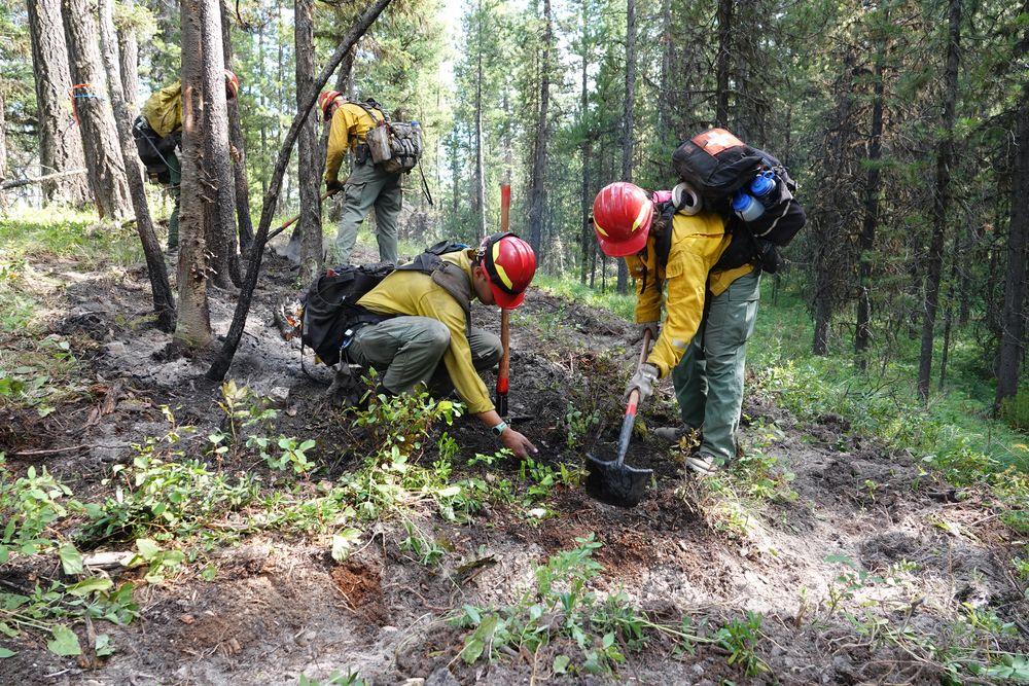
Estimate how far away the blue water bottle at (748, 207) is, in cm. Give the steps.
Edge pixels: (735, 197), (758, 217)
Physical size ~ 19.2 cm
Size in pixels = sqrt((758 - 735)**2 + (217 - 197)**2) = 30 px
Focal length ~ 580 px
Distance from the camera = focal length * physical size / size in pixels = 580 * 19.2 / 30 = 371.2 cm
